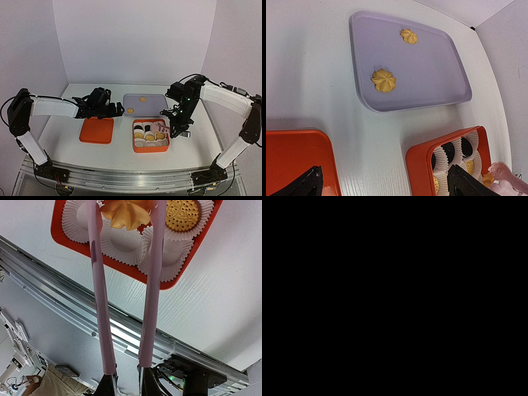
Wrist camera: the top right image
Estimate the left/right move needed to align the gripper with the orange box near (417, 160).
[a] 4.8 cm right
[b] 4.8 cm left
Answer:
a
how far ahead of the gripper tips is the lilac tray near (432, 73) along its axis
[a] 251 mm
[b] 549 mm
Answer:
a
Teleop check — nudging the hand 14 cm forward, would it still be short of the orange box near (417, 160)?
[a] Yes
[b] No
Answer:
b
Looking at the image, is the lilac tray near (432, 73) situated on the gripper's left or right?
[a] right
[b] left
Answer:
a
